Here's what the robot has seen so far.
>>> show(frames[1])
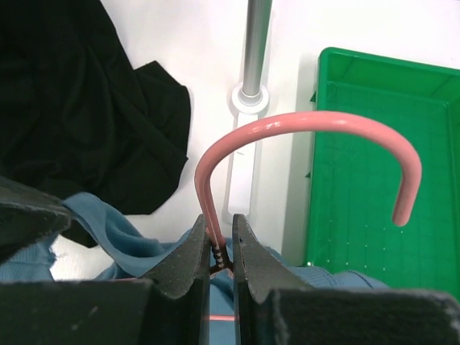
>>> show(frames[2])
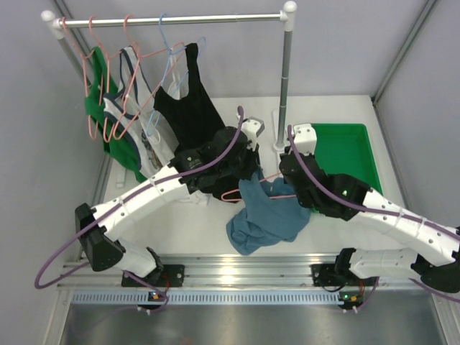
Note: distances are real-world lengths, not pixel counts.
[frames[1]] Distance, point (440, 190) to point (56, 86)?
57.1 cm.
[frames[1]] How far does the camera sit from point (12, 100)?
38.1 cm.
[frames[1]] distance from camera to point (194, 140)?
46.3 cm.
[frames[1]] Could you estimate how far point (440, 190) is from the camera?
45.9 cm.
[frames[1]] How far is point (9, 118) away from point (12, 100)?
2.2 cm.
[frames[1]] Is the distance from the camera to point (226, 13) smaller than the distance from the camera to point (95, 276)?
No.
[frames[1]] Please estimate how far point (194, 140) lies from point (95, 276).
22.6 cm.
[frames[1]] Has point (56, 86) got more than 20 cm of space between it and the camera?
Yes.
